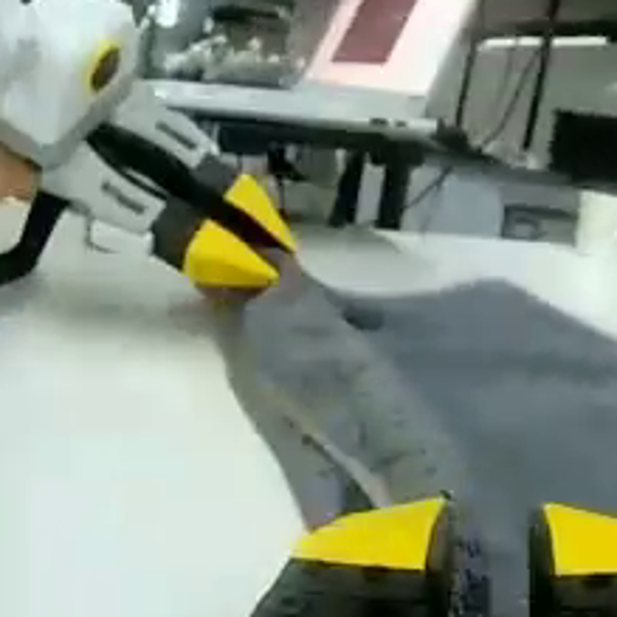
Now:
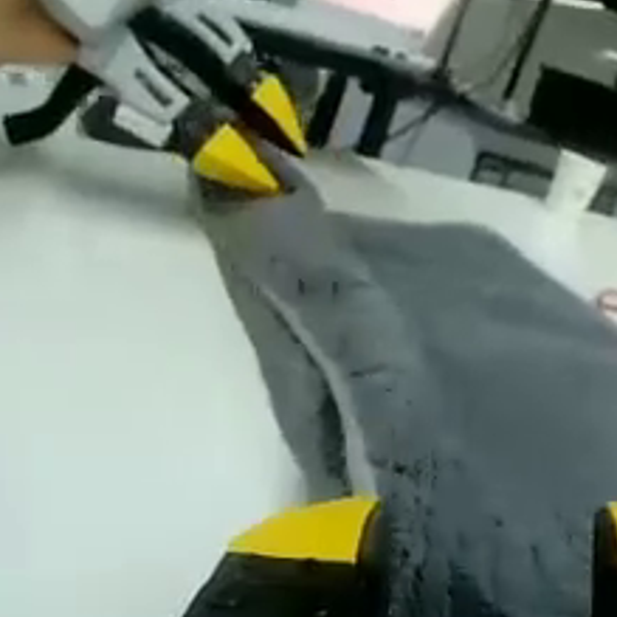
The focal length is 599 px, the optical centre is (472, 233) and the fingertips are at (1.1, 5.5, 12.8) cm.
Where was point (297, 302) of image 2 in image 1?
[308, 390]
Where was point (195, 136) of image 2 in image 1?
[178, 240]
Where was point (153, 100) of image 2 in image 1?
[127, 211]
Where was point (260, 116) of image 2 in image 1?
[237, 213]
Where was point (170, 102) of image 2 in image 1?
[145, 211]
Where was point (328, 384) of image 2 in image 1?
[350, 474]
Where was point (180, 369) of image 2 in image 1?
[190, 474]
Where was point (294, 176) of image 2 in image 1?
[287, 264]
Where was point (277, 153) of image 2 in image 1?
[265, 245]
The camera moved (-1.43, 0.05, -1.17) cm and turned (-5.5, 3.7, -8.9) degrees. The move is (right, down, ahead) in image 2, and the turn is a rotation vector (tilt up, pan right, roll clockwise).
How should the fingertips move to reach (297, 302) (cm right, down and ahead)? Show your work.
Match in image 1: (308, 390)
Lens distortion: small
Corrected for the turn = (308, 390) rotated by (5.5, -3.7, 8.9) degrees = (251, 303)
Shift in x = 251 - 297 = -46 px
Pixels from centre = 251 - 472 = -221 px
Depth = (focal length * move right - pixels from centre * move ahead) / shift = (599 * (-1.43) - (-221) * (-1.17)) / (-46) = (-856.57 - 258.57) / (-46) = -1115.14 / (-46) = 24.2 cm
Right of the camera: about -7.4 cm
Down from the camera: about 2.9 cm
From the fingertips = (right, down, depth) - fingertips = (-7.4, 2.9, 24.2) - (1.1, 5.5, 12.8) = (-8.5, -2.6, 11.4) cm
Between the fingers? no
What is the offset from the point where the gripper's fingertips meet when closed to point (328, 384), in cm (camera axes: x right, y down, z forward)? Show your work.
Match in image 1: (350, 474)
Lens distortion: too large to triangulate
Estimated depth: about 20.1 cm
Right of the camera: about -5.1 cm
Down from the camera: about 5.3 cm
From the fingertips = (right, down, depth) - fingertips = (-5.1, 5.3, 20.1) - (1.1, 5.5, 12.8) = (-6.2, -0.2, 7.3) cm
Between the fingers? no
